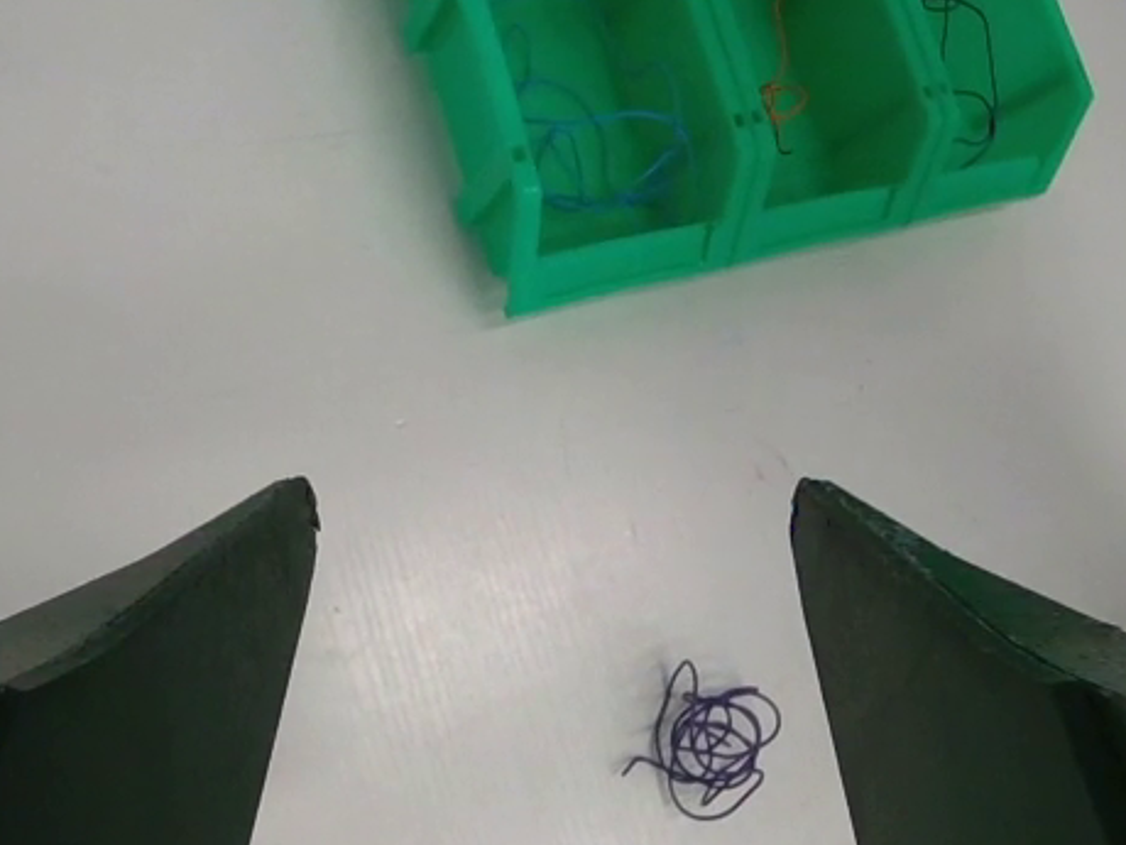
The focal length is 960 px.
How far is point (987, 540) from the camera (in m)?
0.53
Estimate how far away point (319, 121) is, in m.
0.44
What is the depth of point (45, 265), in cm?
38.4
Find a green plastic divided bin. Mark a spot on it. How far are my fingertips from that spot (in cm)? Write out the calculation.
Where the fingertips would meet: at (550, 500), depth ≈ 14.9 cm
Green plastic divided bin: at (569, 6), depth ≈ 49.9 cm
Ahead = object depth − fingertip depth = 49.9 − 14.9 = 35.0 cm
Right of the fingertips ≈ 0.6 cm
Down from the fingertips ≈ -21.7 cm
Distance = √(ahead² + right² + down²) = √(35.0² + 0.6² + (-21.7)²) = 41.2 cm
